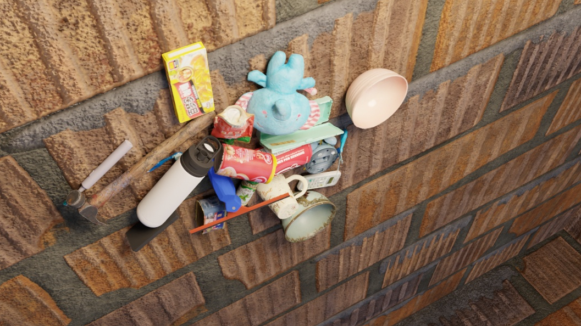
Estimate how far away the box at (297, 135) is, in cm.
112.5
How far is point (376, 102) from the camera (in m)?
1.122
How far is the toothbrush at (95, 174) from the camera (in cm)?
98.6
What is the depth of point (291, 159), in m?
1.134
